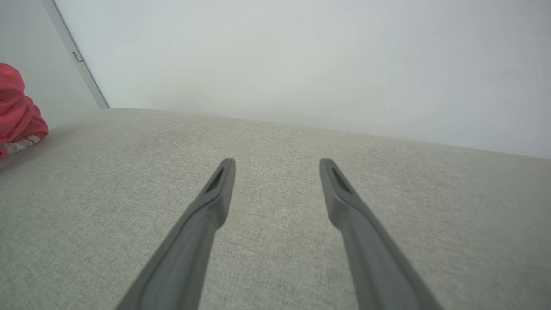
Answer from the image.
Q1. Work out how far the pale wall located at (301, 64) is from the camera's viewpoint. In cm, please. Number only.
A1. 46.8

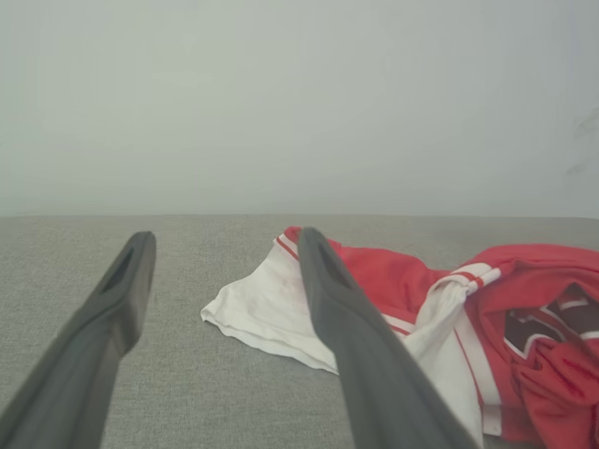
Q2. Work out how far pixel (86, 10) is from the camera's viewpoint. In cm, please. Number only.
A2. 45.1

